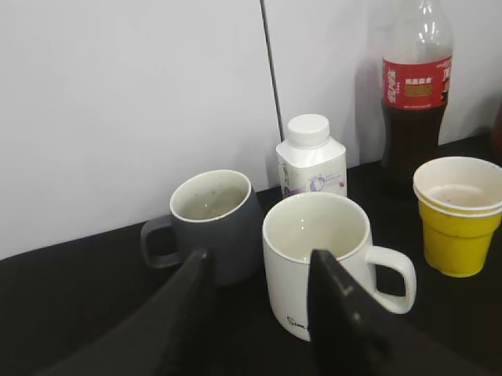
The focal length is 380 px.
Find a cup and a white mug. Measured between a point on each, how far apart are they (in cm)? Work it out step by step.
Cup: at (457, 189), depth ≈ 33.2 cm
White mug: at (306, 222), depth ≈ 32.5 cm
Gap across the image ≈ 13.3 cm
Depth gap = 33.2 - 32.5 = 0.7 cm
Distance = sqrt(gap across the image^2 + depth gap^2) = sqrt(13.3^2 + 0.7^2) = 13.3 cm
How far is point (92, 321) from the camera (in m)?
0.348
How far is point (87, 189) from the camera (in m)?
0.433
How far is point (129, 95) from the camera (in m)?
0.393
